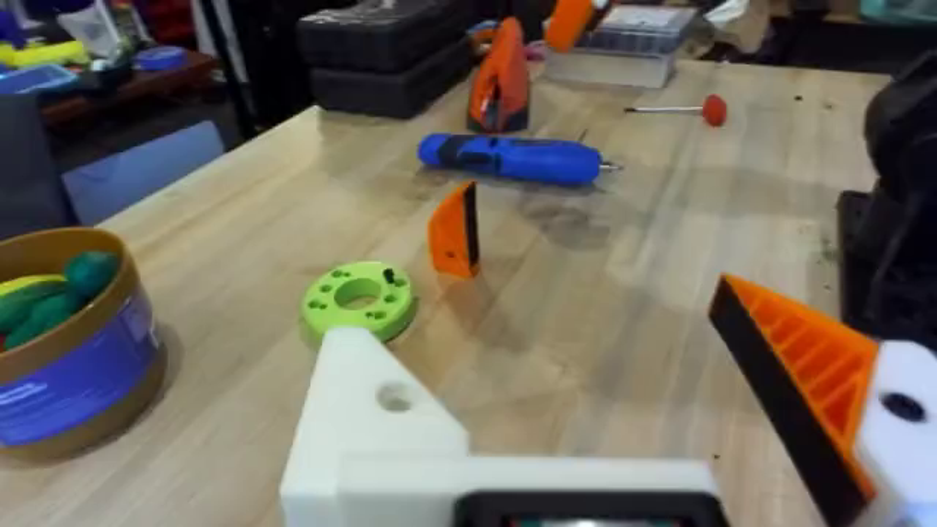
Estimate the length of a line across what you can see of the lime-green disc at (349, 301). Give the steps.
Actual size: about 8.8 cm
Opposite edges: (303, 303), (414, 300)
Size in the image = sqrt((414 - 303)^2 + (303 - 300)^2) = 111 px
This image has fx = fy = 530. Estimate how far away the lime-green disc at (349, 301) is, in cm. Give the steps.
Depth = focal length * actual size / size in the image = 530 * 8.8 / 111 = 42.0 cm
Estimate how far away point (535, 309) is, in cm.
42.4
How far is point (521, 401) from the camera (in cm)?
35.5
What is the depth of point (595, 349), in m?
0.387
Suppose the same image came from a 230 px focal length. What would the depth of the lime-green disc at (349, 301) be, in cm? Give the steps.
Depth = focal length * actual size / size in the image = 230 * 8.8 / 111 = 18.2 cm
